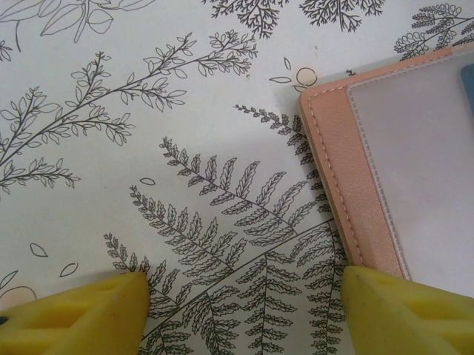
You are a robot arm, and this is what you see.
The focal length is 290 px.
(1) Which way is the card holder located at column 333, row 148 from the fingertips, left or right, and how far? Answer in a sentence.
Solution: The sideways correction needed to align the end effector with the card holder located at column 333, row 148 is 2.9 cm to the right.
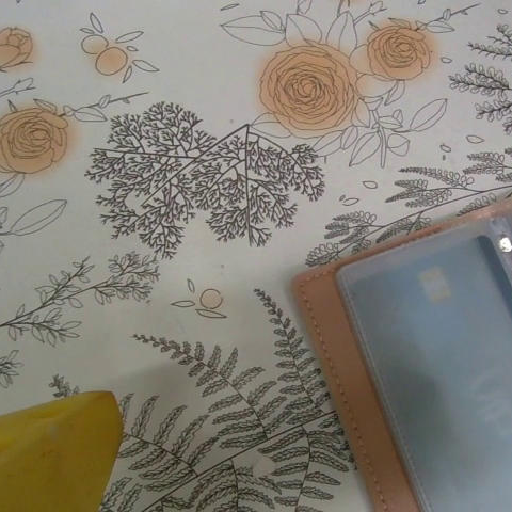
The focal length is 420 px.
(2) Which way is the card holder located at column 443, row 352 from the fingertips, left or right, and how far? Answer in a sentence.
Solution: The sideways correction needed to align the end effector with the card holder located at column 443, row 352 is 4.0 cm to the right.
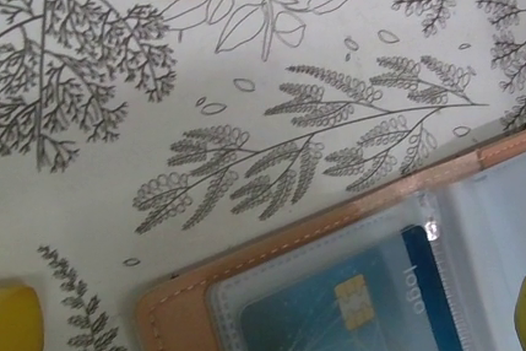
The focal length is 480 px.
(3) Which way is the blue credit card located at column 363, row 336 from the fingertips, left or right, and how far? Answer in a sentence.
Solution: The sideways correction needed to align the end effector with the blue credit card located at column 363, row 336 is 2.1 cm to the right.
